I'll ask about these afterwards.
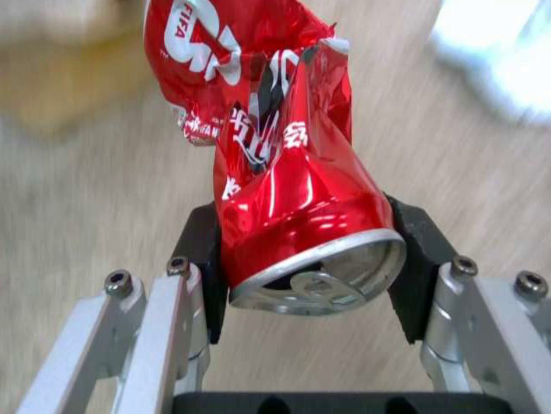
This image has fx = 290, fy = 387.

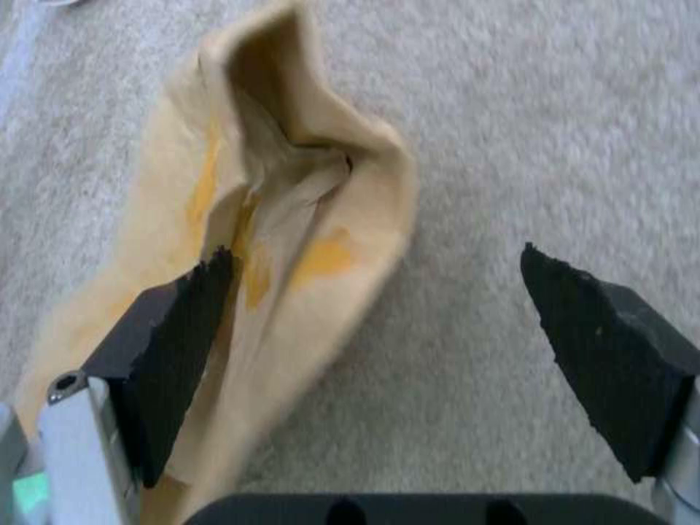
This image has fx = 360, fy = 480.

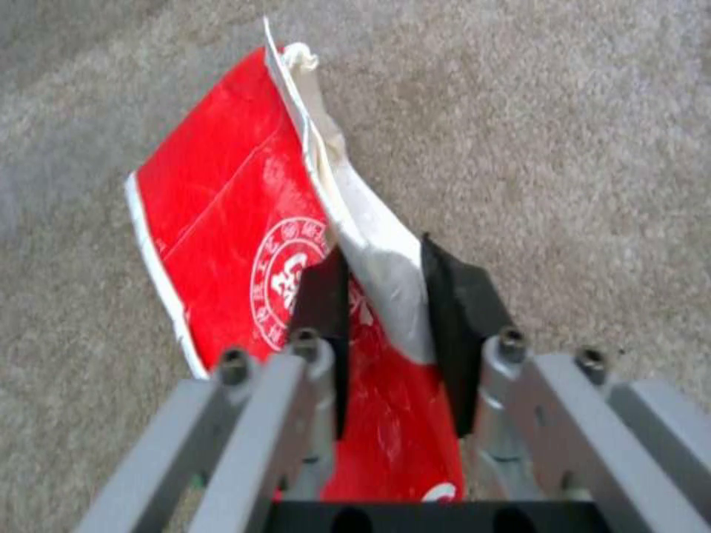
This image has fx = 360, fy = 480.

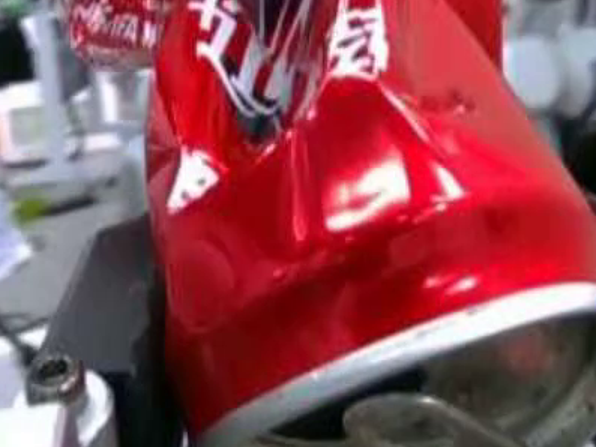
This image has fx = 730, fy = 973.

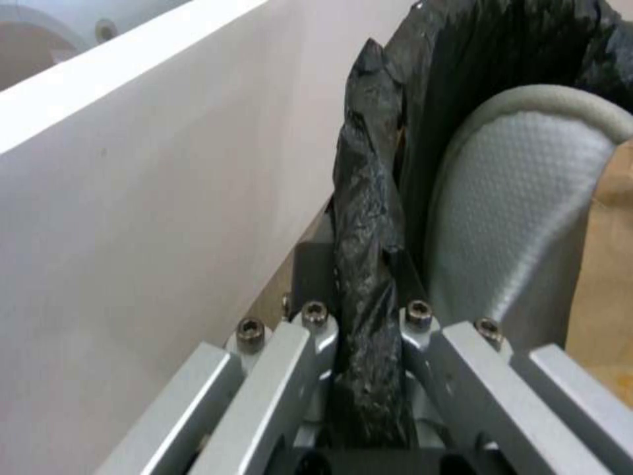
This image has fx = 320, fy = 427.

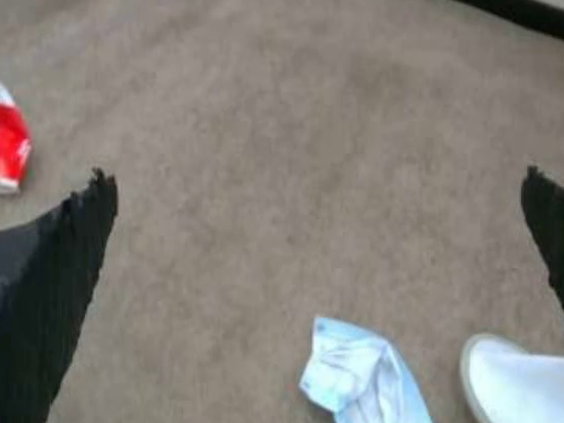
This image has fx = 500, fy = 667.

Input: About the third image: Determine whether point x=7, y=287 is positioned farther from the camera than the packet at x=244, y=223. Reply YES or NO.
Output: YES
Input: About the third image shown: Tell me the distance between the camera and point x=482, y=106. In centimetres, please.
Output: ~17.3 cm
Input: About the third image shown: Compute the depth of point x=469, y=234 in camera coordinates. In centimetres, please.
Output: ~15.3 cm
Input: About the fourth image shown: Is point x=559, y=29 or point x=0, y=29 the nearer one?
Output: point x=559, y=29
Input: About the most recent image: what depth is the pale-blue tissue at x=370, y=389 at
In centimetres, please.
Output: ~47.2 cm
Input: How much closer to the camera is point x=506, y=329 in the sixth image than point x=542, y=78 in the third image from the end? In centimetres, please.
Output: 58.1 cm
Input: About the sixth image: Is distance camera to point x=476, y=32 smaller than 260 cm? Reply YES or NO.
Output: YES
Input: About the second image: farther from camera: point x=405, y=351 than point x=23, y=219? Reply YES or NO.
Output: NO
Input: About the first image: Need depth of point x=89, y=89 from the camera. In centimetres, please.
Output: ~24.0 cm
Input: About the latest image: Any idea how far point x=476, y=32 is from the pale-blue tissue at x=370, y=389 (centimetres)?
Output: ~88.0 cm
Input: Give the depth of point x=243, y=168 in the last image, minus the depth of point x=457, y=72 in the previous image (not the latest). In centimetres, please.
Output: 54.8 cm
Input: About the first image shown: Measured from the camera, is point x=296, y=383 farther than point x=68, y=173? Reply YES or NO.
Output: NO
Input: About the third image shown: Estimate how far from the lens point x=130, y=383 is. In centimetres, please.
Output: ~15.9 cm
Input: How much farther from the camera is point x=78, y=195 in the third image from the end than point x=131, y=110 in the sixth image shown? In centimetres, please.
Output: 192.6 cm
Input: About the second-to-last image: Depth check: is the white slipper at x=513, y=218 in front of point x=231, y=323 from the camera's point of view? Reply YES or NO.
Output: YES
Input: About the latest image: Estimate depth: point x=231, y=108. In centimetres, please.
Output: ~79.7 cm
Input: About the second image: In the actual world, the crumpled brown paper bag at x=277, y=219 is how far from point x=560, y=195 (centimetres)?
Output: ~12.2 cm
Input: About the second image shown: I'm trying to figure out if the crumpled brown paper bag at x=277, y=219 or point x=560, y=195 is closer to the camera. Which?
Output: point x=560, y=195
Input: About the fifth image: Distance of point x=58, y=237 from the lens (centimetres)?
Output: ~18.3 cm
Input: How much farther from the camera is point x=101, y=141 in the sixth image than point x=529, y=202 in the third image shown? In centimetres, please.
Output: 54.5 cm
